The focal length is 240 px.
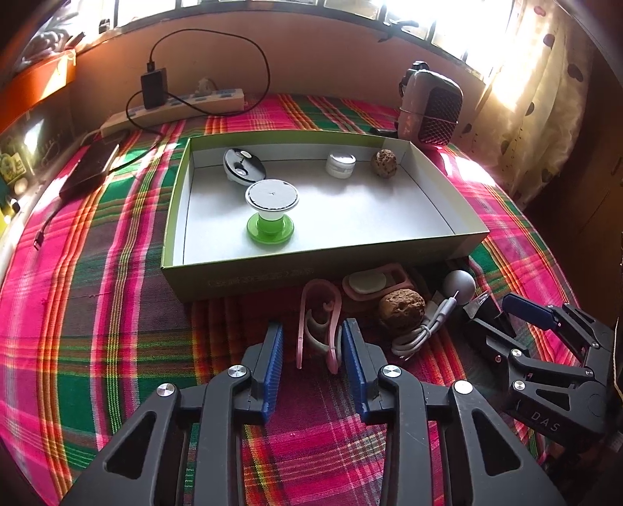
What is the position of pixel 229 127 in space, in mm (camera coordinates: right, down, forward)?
(-109, -182, 270)

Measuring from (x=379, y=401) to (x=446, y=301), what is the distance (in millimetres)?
103

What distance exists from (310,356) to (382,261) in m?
0.073

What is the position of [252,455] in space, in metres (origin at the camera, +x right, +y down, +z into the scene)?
(-0.028, 0.093, 0.086)

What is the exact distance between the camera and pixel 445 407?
60mm

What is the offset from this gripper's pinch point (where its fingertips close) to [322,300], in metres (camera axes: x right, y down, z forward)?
(0.007, -0.015, 0.004)

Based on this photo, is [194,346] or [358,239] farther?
[358,239]

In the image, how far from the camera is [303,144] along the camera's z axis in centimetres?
21.7

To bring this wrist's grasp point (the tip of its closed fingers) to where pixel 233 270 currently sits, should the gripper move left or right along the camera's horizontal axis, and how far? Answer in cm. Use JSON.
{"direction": "left", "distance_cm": 3.9}

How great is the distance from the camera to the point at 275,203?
0.139 meters

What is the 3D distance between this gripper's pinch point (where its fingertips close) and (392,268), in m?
0.060

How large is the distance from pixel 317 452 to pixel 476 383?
0.116 metres

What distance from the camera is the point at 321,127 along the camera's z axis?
30.7 cm

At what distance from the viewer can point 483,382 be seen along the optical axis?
0.122 meters

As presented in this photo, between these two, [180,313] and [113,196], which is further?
[113,196]

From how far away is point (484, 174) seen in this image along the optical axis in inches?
13.77

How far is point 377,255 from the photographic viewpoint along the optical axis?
0.458 feet

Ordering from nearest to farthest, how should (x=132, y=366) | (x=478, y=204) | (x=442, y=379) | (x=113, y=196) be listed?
(x=132, y=366), (x=442, y=379), (x=113, y=196), (x=478, y=204)

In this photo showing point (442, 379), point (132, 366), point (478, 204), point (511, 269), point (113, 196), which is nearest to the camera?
point (132, 366)

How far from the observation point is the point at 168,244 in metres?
0.112

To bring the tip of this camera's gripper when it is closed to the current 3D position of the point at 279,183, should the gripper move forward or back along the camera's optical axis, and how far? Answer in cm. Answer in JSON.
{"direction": "forward", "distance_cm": 2.2}

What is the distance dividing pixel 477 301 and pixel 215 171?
0.245 meters

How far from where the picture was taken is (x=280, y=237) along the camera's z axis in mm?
161

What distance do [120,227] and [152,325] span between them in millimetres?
101

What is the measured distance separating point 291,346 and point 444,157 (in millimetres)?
399

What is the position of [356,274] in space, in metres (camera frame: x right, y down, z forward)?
(0.025, 0.006, 0.132)

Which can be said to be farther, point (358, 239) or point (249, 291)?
point (358, 239)
